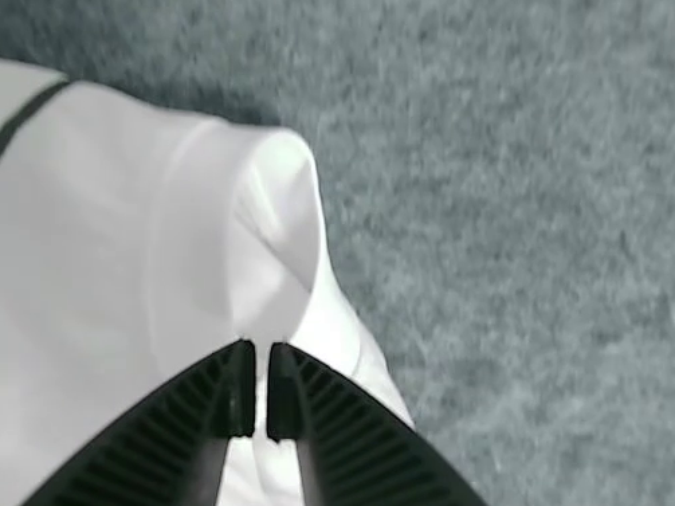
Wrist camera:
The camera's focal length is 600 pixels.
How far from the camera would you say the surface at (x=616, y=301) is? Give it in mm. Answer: Roughly 166 mm.
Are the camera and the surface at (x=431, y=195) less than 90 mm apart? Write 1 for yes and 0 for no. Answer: 0
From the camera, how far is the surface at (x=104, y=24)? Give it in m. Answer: Roughly 0.170 m.
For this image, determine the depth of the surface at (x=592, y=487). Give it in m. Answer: Roughly 0.167 m.
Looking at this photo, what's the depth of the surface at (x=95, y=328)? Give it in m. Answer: Roughly 0.157 m.
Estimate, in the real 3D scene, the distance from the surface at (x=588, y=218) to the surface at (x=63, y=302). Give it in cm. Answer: Roughly 14.2 cm.
